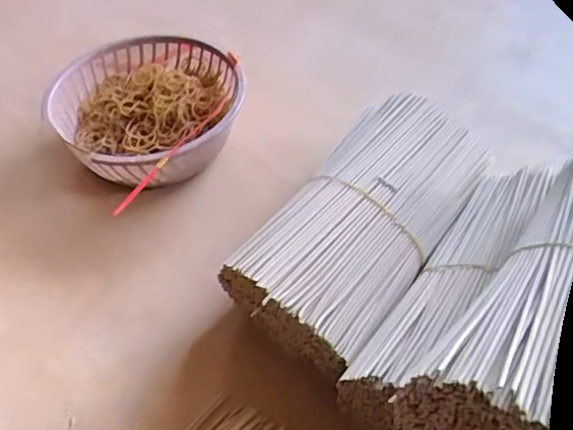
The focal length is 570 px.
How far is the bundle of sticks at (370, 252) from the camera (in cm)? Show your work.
Edge pixels: (445, 115), (271, 332)
True size ≈ 30.3 cm
Size in the image = √((445 - 271)² + (332 - 115)²) = 278 px
Depth = focal length · true size / size in the image = 570 · 30.3 / 278 = 62.1 cm
